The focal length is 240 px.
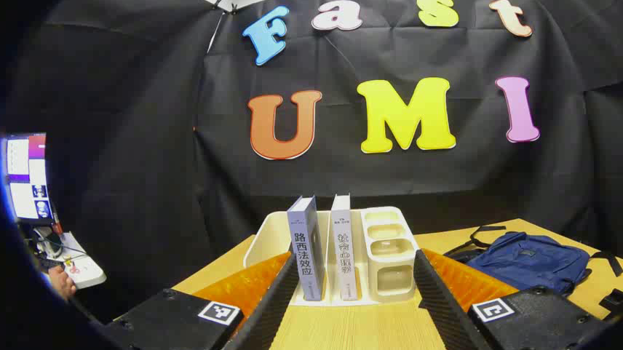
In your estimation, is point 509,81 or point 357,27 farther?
point 357,27

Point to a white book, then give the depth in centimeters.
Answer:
[343, 248], 37.4 centimeters

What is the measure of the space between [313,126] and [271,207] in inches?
14.43

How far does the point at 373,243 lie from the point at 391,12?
981 millimetres

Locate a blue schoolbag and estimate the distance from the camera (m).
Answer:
(530, 260), 0.271 m

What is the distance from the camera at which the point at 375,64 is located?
2.389 ft

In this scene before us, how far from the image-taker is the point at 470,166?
656 mm

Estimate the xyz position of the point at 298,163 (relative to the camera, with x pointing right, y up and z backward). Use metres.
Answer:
(-0.048, 0.045, -0.804)

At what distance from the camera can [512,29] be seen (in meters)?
0.491

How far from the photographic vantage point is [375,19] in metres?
0.715

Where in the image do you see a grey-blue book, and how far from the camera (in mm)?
(307,248), 381 mm

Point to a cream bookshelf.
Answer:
(391, 247)

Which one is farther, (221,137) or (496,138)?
(221,137)

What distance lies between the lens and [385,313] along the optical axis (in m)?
0.333

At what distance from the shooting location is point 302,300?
411 millimetres

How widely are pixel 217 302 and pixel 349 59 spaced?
2.901 ft

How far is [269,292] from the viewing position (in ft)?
0.331

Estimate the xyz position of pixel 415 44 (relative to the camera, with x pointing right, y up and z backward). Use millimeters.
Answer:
(377, 572, -681)

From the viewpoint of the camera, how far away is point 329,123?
2.547 feet

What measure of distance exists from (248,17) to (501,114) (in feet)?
4.075

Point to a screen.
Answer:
[28,172]

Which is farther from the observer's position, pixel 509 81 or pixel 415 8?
pixel 415 8
